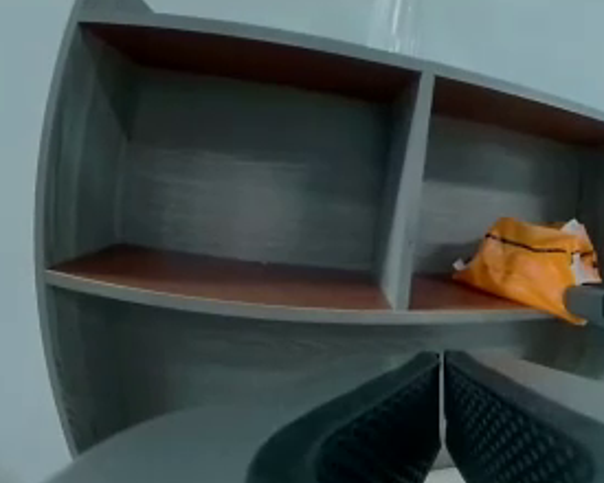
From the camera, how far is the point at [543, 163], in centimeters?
36.1
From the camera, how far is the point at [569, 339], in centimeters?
39.7
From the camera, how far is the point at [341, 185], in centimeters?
38.7
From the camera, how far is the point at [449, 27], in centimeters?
34.1
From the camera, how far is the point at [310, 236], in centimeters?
40.0
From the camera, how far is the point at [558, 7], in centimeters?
31.5
